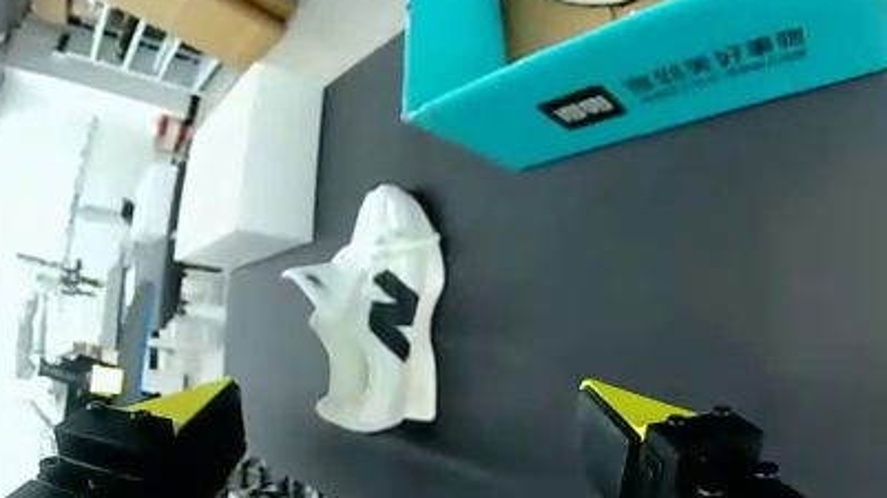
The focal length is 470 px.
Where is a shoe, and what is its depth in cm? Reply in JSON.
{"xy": [377, 293], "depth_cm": 49.6}
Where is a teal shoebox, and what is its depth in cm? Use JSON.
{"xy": [627, 65], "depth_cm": 27.8}
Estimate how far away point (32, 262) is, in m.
1.40
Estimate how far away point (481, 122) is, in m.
0.38
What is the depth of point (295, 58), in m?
3.01
